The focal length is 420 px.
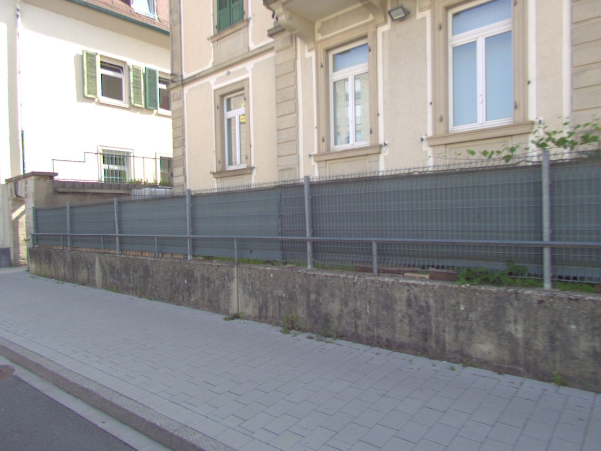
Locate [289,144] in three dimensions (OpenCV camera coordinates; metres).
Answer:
(-0.25, -1.67, 8.92)

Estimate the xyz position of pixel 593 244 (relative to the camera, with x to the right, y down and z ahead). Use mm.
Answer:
(2280, 145, 3362)

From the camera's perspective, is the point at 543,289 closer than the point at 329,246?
Yes

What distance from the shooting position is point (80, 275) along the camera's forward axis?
924cm

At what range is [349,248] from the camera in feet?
15.9

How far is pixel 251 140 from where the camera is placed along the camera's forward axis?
34.3 ft

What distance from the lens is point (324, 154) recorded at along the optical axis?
8363mm

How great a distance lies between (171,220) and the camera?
719 cm

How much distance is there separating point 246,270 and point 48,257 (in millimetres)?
7551

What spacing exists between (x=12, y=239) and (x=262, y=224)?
1156cm

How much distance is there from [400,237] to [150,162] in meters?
15.2

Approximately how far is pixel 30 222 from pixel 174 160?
5.22 meters

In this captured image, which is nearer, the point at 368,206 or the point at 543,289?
the point at 543,289

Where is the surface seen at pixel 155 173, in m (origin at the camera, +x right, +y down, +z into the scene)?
(-6.14, -2.15, 17.54)

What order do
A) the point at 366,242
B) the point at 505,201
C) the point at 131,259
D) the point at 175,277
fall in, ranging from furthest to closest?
the point at 131,259
the point at 175,277
the point at 366,242
the point at 505,201

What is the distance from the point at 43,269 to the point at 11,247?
3.64 metres

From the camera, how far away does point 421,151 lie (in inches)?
282

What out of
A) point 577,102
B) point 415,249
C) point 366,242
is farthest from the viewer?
point 577,102

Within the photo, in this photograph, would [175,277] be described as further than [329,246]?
Yes

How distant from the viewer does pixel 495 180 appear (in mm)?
3814

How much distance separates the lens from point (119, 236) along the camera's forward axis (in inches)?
328

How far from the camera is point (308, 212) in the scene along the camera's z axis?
201 inches

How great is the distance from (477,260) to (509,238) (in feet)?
1.23
